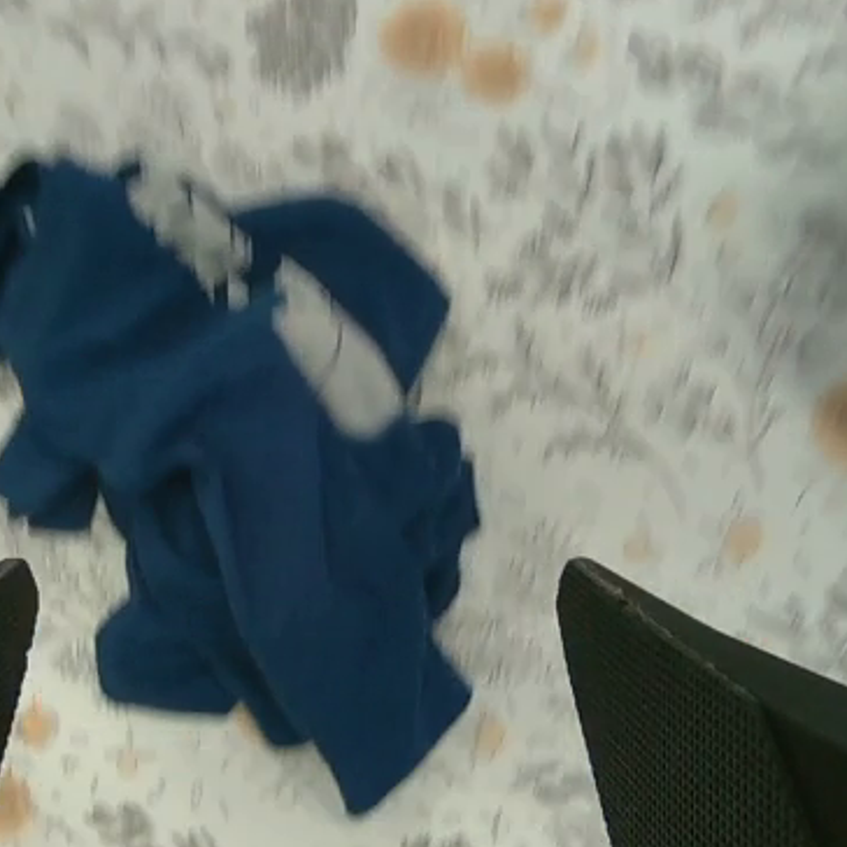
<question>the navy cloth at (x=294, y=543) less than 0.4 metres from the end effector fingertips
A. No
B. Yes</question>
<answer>B.</answer>
